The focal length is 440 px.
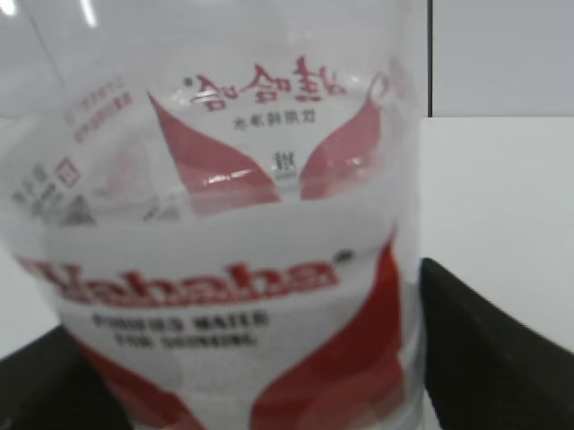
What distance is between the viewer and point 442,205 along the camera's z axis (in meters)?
0.270

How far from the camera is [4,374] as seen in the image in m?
0.071

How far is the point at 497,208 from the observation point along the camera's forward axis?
10.18 inches

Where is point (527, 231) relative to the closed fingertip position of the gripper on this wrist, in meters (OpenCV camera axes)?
(0.130, -0.008, 0.118)

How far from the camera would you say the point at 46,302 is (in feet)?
0.876

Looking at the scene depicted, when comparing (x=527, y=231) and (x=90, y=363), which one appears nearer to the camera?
(x=90, y=363)

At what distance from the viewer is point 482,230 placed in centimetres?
24.7

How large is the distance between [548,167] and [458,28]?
0.115m

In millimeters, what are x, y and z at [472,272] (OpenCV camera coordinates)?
(93, 38, 224)

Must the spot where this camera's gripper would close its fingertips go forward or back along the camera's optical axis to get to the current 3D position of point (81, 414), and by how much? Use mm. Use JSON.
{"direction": "back", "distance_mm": 44}

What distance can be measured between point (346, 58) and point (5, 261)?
0.297 meters

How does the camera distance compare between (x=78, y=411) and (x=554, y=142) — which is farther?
(x=554, y=142)

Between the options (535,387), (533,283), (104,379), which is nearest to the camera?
(535,387)

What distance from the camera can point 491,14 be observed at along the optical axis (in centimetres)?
30.2

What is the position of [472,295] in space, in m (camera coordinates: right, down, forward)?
(0.040, 0.021, 0.097)

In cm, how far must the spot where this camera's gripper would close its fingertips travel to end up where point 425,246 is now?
14.5

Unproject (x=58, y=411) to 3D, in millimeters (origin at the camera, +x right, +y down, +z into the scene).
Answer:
(-36, 34, 70)

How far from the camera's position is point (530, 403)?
6.5cm

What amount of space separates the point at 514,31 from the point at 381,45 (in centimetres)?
9.1

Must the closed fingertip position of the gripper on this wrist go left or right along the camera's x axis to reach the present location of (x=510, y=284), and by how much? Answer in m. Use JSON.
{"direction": "right", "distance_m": 0.108}

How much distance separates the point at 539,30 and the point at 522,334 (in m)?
0.285

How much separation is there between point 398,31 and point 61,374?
32.2 cm

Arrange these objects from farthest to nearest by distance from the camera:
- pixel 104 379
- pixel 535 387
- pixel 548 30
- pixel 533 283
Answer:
pixel 548 30
pixel 533 283
pixel 104 379
pixel 535 387

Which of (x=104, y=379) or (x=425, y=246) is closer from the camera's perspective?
(x=104, y=379)

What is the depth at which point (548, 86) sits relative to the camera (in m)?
0.317

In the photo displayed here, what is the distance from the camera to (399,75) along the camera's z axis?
34.9cm
